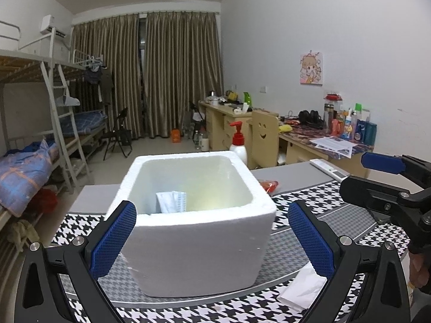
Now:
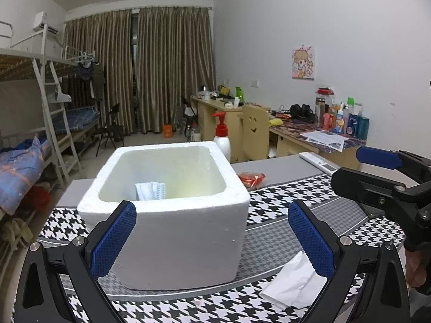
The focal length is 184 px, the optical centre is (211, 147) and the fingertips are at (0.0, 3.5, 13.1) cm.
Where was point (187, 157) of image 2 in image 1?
[207, 166]
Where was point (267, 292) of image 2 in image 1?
[284, 295]
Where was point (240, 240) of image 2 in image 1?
[263, 248]
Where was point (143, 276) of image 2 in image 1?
[165, 285]
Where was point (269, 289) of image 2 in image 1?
[286, 293]
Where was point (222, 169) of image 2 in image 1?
[247, 180]
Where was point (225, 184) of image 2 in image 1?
[251, 195]
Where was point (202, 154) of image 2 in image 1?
[223, 164]
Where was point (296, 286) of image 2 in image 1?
[312, 289]
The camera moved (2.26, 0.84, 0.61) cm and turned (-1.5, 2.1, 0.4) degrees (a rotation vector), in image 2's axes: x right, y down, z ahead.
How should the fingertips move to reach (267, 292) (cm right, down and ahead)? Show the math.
Same point in image 1: (284, 295)
Lens distortion: too large to triangulate
Depth ~ 17.9 cm
Right of the camera ~ 7.4 cm
Down from the camera ~ 19.1 cm
Offset = (right, down, depth) - fingertips = (7.4, 19.1, 17.9) - (0.0, 3.5, 13.1) = (7.4, 15.6, 4.8) cm
Between the fingers? no
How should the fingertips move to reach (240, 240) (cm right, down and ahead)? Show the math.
Same point in image 1: (263, 248)
Lens distortion: too large to triangulate
Depth ~ 17.8 cm
Right of the camera ~ 3.1 cm
Down from the camera ~ 10.0 cm
Offset = (right, down, depth) - fingertips = (3.1, 10.0, 17.8) - (0.0, 3.5, 13.1) = (3.1, 6.5, 4.7) cm
Between the fingers? no
